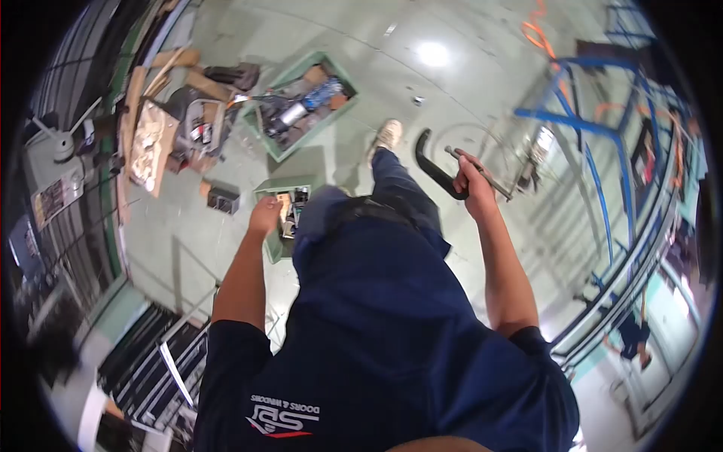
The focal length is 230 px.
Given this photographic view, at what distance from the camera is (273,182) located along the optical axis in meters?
1.277

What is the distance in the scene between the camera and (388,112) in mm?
1109

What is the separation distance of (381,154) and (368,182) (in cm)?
28.4

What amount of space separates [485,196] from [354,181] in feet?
3.119

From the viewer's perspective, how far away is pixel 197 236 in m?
1.446

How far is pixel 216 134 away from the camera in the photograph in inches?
35.44

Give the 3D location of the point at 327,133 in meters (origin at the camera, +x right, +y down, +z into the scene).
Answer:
(-0.176, -0.527, 1.169)

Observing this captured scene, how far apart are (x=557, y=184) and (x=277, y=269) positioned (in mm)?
2296

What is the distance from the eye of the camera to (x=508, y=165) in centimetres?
123.8

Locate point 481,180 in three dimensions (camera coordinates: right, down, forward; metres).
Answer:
(0.240, -0.099, 0.407)

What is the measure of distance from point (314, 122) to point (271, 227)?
75.2cm

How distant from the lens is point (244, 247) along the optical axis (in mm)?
435

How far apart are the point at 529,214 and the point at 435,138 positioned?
3.155 feet

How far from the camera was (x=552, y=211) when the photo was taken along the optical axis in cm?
143.3

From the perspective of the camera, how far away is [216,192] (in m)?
1.272

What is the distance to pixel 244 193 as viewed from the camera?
132.5 centimetres

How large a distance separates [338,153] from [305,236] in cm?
79.1

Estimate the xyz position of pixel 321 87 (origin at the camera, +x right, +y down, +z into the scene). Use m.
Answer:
(-0.183, -0.680, 0.936)
